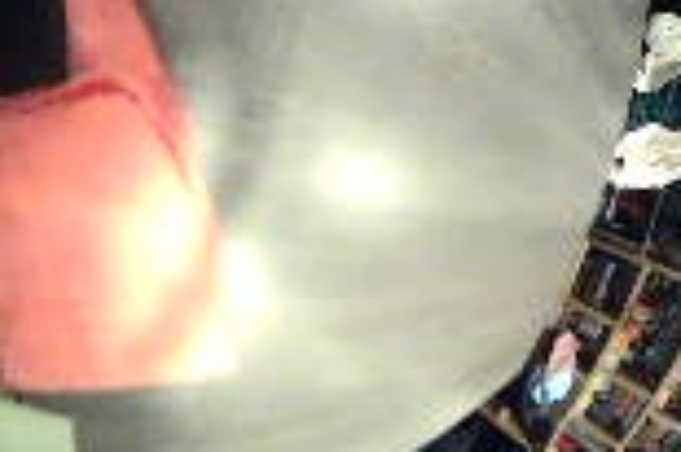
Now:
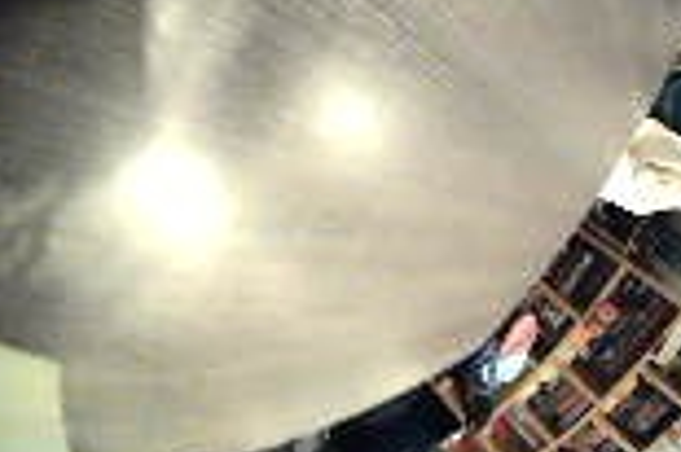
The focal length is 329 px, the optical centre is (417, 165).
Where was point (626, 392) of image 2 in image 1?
[676, 382]
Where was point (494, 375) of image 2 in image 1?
[546, 396]
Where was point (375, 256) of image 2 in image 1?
[439, 324]
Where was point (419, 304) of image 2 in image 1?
[468, 345]
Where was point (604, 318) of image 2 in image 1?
[639, 318]
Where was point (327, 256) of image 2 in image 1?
[415, 331]
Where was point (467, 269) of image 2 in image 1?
[494, 316]
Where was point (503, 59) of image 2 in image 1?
[488, 204]
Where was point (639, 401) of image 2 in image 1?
out of view
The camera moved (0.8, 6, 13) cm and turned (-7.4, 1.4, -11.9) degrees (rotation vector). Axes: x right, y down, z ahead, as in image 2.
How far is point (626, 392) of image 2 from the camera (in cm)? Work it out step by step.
In image 1: (676, 382)
Lens distortion: too large to triangulate
Estimated depth ≈ 130.2 cm
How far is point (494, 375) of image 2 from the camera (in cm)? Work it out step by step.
In image 1: (546, 396)
Lens distortion: too large to triangulate
Estimated depth ≈ 123.6 cm
